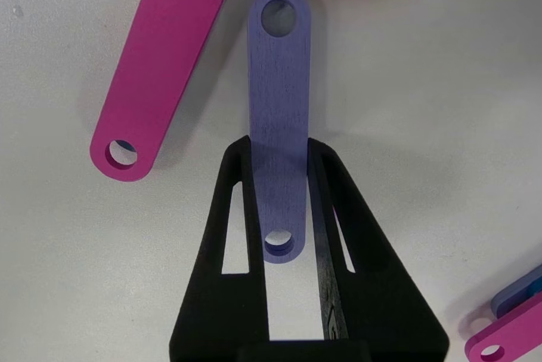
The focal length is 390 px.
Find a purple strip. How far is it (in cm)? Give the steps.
Pixel: (278, 105)
Endpoints: (250, 125), (308, 125)
Size in pixels = 308 - 250 = 58 px
Actual size ≈ 1.7 cm
Depth = focal length · actual size / size in pixels = 390 · 1.7 / 58 = 11.4 cm
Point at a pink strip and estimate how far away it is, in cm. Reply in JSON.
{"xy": [161, 68], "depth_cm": 11.1}
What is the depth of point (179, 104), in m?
0.124
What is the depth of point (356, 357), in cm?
5.8
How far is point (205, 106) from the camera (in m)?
0.124
